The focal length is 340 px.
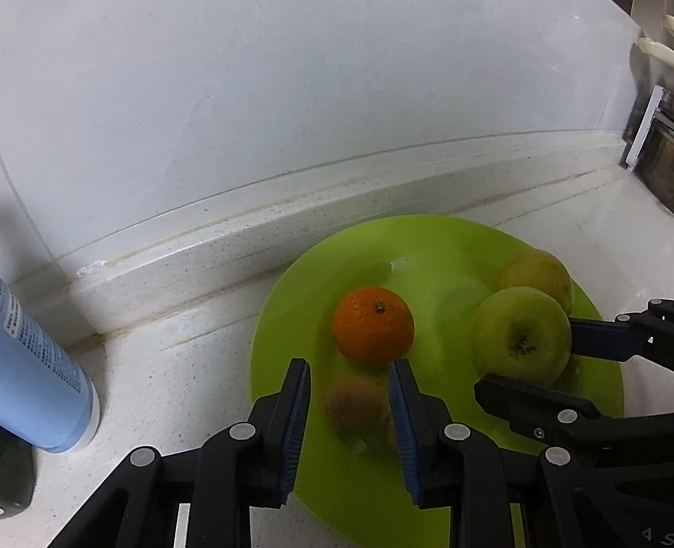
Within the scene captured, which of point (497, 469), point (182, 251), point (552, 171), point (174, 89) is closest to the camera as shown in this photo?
point (497, 469)

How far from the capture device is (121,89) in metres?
0.120

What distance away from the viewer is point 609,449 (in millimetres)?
66

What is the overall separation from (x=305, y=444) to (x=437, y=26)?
24.8 cm

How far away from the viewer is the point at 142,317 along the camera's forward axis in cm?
19.9

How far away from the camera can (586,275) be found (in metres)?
0.230

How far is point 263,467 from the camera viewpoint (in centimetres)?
6.8

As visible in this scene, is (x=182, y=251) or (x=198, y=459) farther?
(x=182, y=251)

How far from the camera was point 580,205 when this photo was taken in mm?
302

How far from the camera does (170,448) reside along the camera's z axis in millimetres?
147

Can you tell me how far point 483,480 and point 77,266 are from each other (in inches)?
8.88

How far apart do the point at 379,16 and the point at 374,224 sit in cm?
13.8

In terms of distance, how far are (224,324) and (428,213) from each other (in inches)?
6.97

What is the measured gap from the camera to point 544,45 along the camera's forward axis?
0.203 metres

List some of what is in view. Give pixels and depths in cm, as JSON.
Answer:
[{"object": "yellow-green fruit", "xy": [538, 273], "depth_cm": 16.2}, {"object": "lime-green plate", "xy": [442, 526], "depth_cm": 11.1}, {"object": "blurred small brown fruit", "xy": [354, 400], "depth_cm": 15.1}, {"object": "green apple", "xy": [521, 344], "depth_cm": 12.4}]

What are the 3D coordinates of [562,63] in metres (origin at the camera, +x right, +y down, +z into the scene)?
(0.213, -0.205, 0.224)

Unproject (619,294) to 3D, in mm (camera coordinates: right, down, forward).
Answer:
(242, 16, 216)

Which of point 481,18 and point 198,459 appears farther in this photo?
point 481,18
